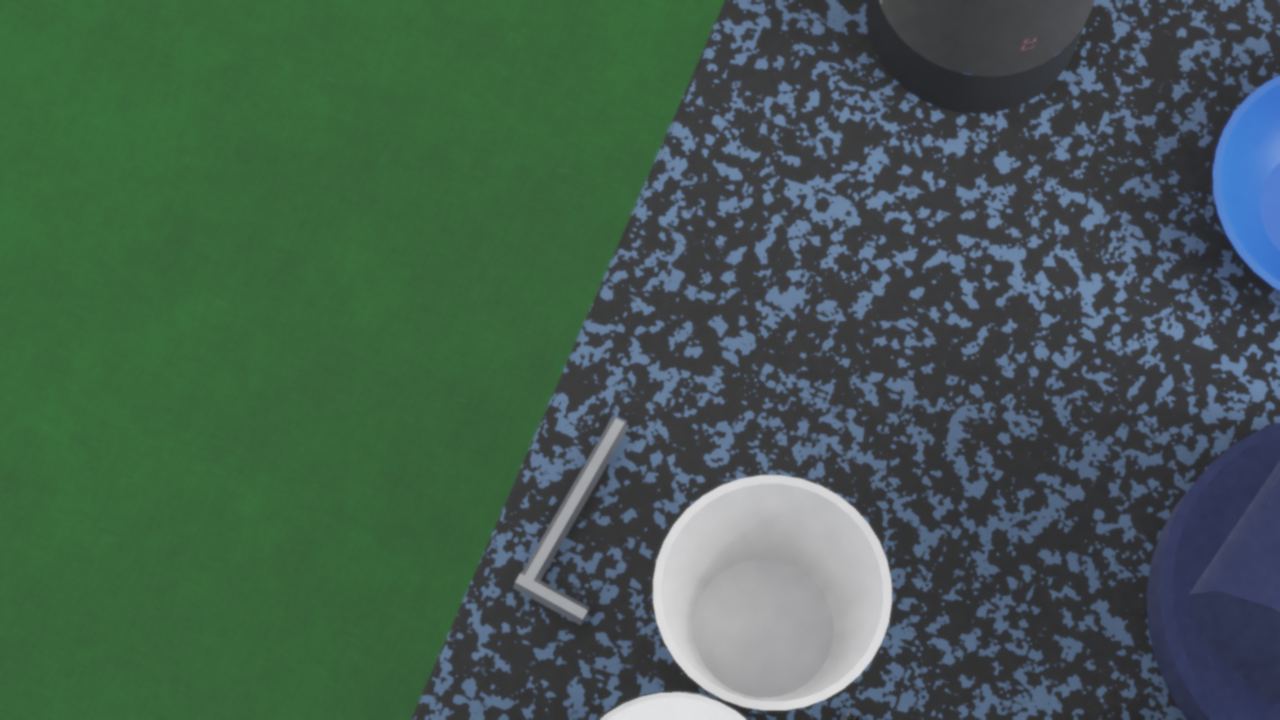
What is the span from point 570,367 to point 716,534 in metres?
0.10

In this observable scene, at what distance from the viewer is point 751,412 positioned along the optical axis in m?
1.05

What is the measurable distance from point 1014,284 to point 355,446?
72.5 centimetres

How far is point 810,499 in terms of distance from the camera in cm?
96.9

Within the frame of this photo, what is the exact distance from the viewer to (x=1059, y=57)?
1.06 metres

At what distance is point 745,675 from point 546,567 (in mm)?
87

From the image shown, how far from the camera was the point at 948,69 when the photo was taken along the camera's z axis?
41.19 inches

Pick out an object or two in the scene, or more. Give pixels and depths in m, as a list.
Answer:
- hex key (564, 524): 1.030 m

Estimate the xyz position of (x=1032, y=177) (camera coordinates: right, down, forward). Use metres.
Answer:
(0.158, -0.073, 1.076)

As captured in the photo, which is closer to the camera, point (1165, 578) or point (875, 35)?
point (1165, 578)

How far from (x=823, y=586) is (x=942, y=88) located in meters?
0.21

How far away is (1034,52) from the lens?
1.03 m

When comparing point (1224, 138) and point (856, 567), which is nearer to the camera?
point (856, 567)

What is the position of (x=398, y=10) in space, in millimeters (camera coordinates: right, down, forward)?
(-161, -234, 1787)

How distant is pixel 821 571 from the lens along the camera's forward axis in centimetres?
101.4

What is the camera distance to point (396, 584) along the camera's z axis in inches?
66.10

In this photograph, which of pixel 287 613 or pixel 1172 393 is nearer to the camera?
pixel 1172 393

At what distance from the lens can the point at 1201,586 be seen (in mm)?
902
